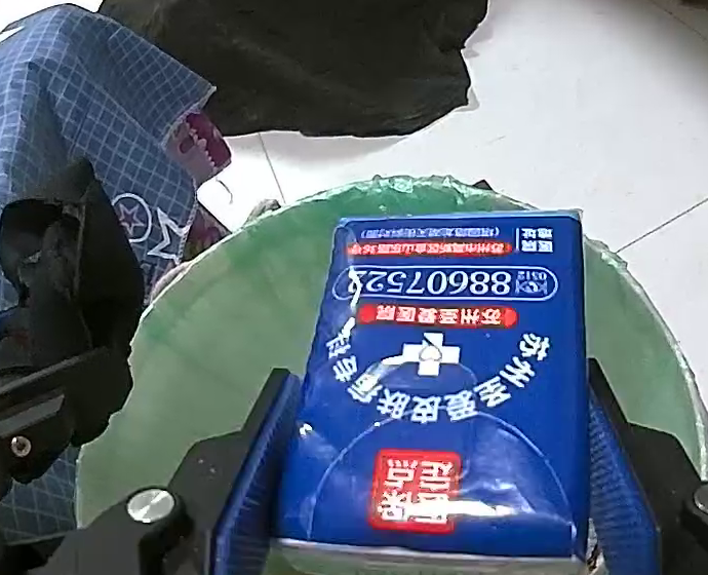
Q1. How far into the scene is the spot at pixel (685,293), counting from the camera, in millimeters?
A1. That's 695 millimeters.

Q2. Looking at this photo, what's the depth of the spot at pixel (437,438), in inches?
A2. It's about 3.7 inches away.

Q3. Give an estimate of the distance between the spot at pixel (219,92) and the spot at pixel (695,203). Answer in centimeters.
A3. Roughly 80.8 centimeters.

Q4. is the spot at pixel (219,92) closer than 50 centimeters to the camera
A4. No.

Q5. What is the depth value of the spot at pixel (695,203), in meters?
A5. Depth: 0.758 meters.

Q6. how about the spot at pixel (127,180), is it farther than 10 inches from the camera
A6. Yes.

